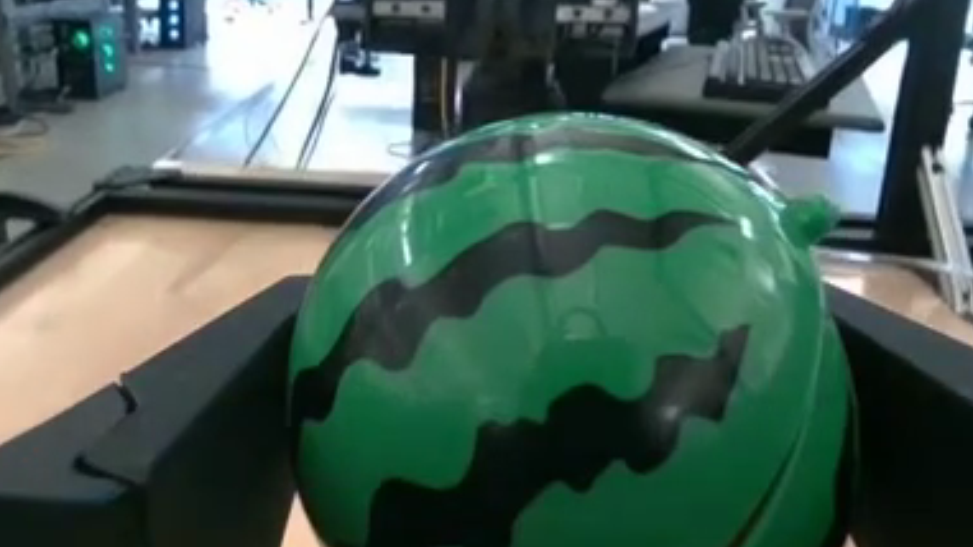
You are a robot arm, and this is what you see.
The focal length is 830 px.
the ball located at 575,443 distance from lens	6.7 cm
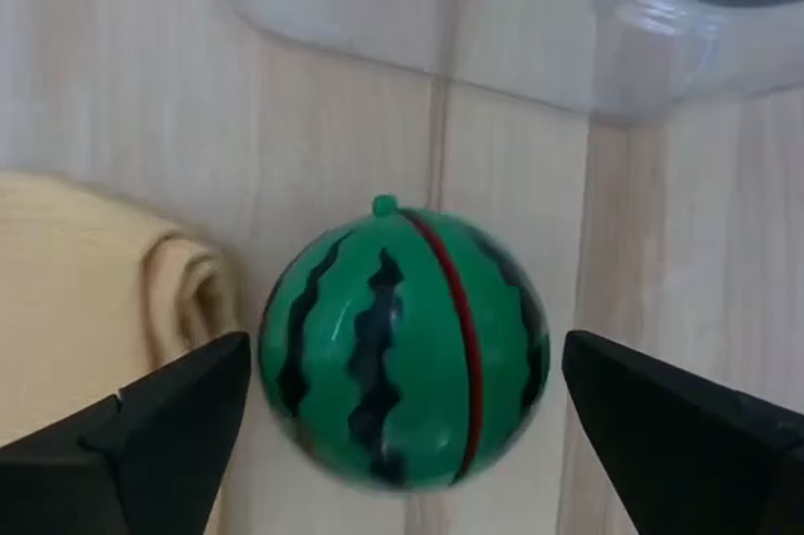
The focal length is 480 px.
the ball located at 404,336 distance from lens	8.5 cm
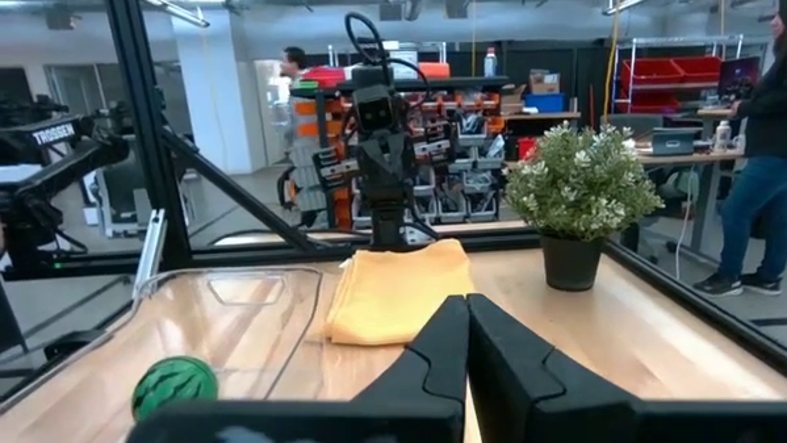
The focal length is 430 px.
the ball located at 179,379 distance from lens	32.2 cm
